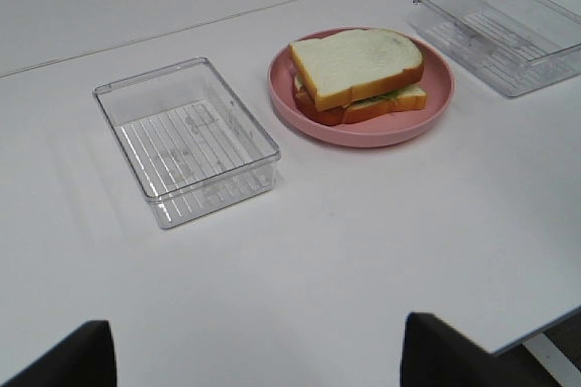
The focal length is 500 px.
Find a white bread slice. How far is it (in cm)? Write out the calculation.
Location: (354, 65)
Edges: (303, 77), (420, 51)
Apparent span = √((420 − 303)² + (77 − 51)²) = 120 px
True span ≈ 13.7 cm
Depth = focal length × true span / apparent span = 500 × 13.7 / 120 = 57.1 cm
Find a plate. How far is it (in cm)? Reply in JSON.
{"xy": [391, 128], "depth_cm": 54.9}
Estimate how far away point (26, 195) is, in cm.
50.3
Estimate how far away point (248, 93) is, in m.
0.61
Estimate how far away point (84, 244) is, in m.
0.46
